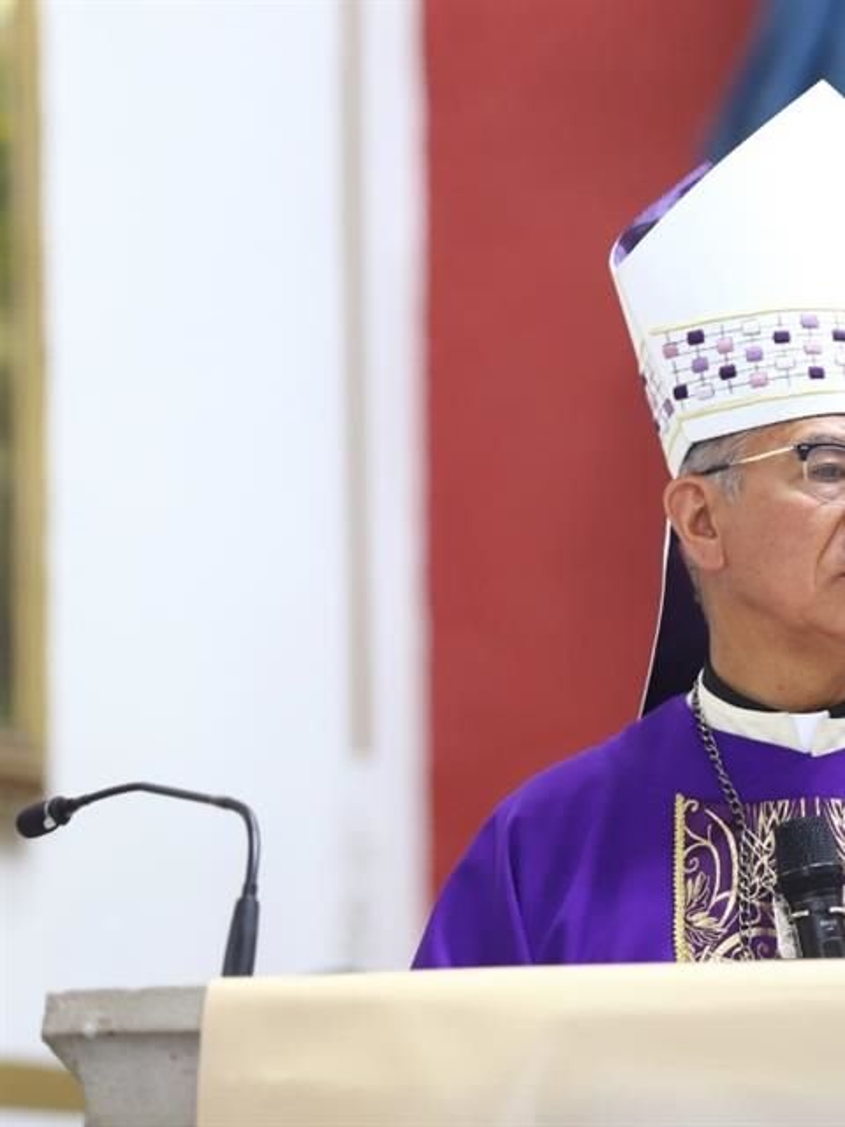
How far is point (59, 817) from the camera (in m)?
5.766
